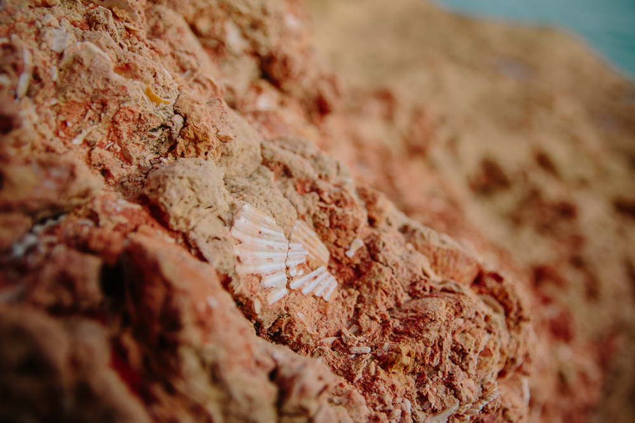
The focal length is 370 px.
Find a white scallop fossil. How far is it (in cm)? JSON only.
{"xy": [281, 255], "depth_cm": 14.2}
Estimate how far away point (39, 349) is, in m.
0.095
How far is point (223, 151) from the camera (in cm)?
15.8
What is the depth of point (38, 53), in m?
0.126
